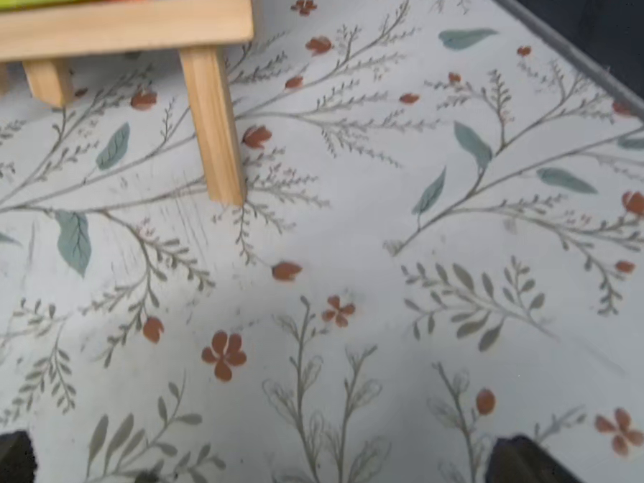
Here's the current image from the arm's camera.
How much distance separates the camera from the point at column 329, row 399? That's 176 mm.
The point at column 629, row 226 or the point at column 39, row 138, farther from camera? It would be the point at column 39, row 138.
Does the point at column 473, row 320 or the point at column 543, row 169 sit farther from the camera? The more distant is the point at column 543, row 169.
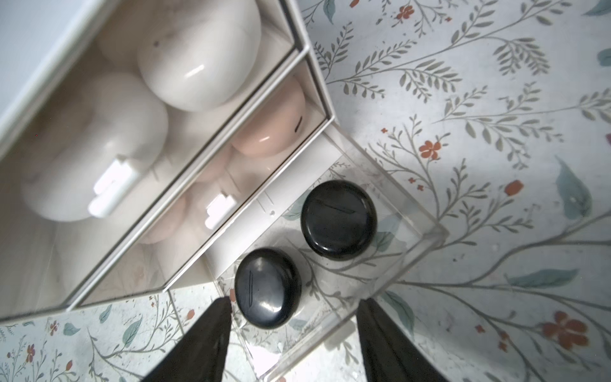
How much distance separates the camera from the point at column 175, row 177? That's 86 mm.
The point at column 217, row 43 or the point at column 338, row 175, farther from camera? It would be the point at column 338, row 175.
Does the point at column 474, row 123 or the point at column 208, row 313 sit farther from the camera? The more distant is the point at column 474, row 123.
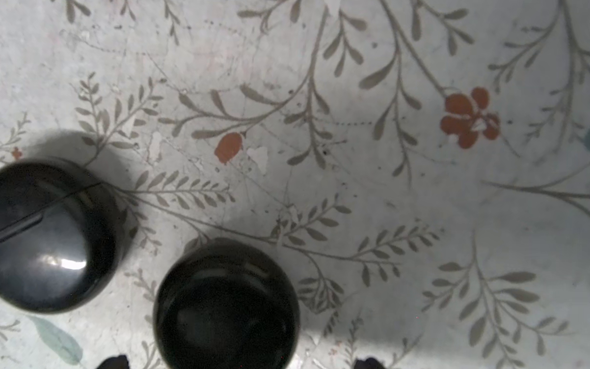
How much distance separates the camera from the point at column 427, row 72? That's 116 mm.
